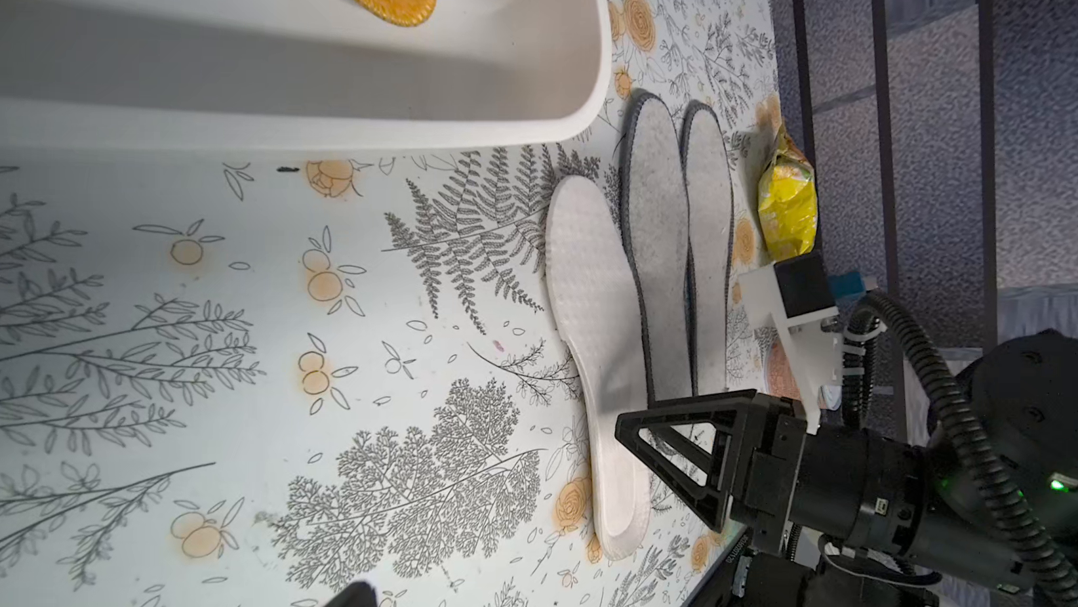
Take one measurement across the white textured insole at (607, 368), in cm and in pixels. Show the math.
True size: about 24.0 cm
Endpoints: (569, 176), (642, 538)
Apparent size = sqrt((642 - 569)^2 + (538 - 176)^2) = 369 px
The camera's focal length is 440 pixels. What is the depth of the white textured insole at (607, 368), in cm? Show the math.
Depth = focal length * true size / apparent size = 440 * 24.0 / 369 = 28.6 cm
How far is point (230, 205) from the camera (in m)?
0.159
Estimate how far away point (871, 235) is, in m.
0.565
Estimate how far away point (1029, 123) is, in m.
0.449
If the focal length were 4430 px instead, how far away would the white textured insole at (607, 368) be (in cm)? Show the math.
Depth = focal length * true size / apparent size = 4430 * 24.0 / 369 = 288.1 cm
